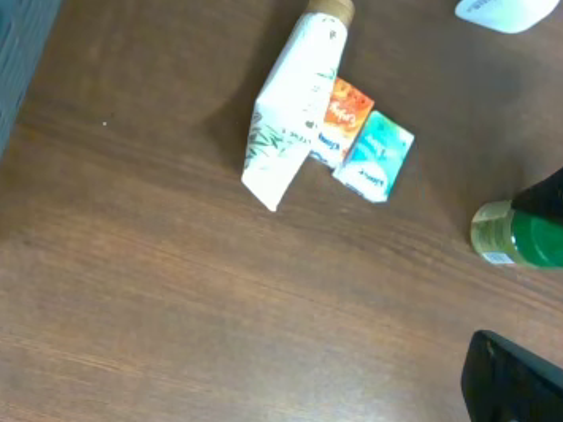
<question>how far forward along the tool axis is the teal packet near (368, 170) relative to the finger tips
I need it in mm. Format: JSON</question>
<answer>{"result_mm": 373}</answer>
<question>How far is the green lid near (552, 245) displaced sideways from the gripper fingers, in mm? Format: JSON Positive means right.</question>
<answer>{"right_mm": 288}</answer>
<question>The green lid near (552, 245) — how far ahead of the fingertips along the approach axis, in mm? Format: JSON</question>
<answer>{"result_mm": 298}</answer>
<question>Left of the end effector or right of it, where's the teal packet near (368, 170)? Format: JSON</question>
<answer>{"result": "right"}</answer>
